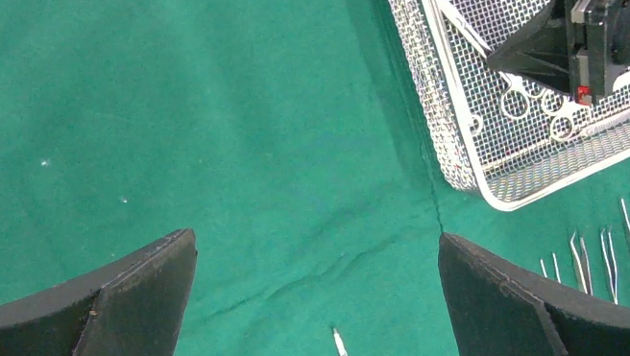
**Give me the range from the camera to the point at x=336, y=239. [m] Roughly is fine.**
0.36

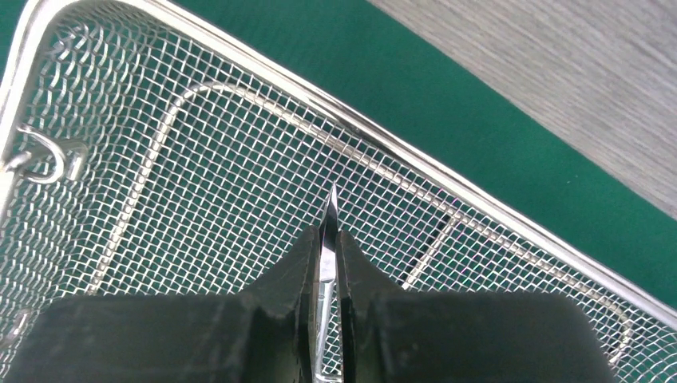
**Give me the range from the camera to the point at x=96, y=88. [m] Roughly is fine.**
0.14

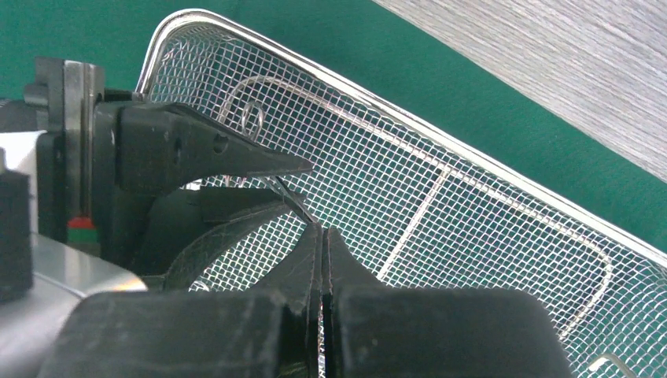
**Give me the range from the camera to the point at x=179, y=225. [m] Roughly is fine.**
0.14

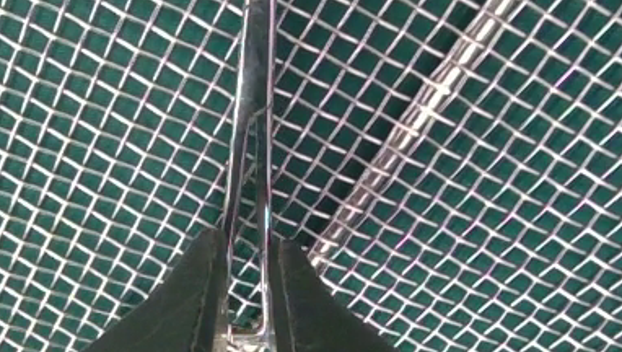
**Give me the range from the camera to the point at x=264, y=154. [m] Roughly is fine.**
0.14

